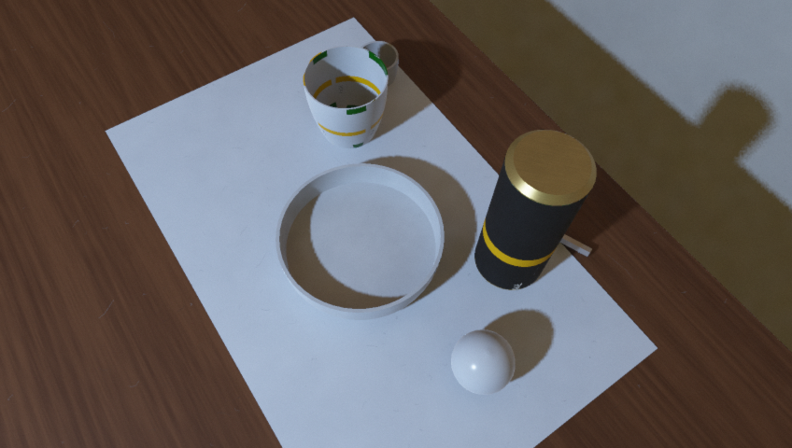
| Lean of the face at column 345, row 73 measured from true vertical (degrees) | 8° |
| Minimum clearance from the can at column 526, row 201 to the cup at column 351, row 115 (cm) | 12.2 centimetres |
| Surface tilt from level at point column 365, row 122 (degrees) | 84° |
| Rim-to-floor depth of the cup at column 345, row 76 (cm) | 6.1 centimetres |
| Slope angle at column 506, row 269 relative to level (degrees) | 90° |
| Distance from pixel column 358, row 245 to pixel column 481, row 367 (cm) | 13.6 centimetres |
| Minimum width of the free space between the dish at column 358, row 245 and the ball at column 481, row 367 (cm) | 4.4 centimetres |
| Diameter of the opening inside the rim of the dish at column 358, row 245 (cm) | 11.9 centimetres |
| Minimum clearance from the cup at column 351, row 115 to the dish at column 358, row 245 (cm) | 2.8 centimetres |
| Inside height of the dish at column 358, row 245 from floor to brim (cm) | 2.0 centimetres |
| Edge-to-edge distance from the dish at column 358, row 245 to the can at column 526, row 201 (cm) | 2.6 centimetres |
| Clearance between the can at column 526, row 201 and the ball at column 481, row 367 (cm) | 4.3 centimetres |
